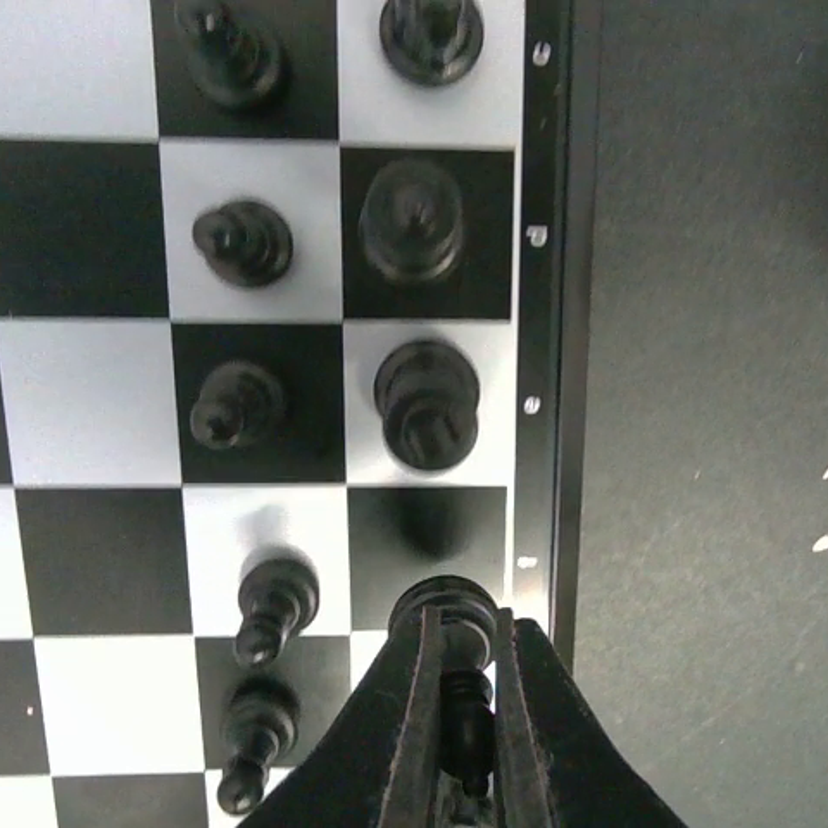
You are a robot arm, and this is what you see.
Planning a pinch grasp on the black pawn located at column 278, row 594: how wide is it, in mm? 14mm
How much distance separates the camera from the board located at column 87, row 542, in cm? 13.1cm
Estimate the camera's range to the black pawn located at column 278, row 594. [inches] 5.0in
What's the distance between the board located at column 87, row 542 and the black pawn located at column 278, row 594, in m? 0.040m
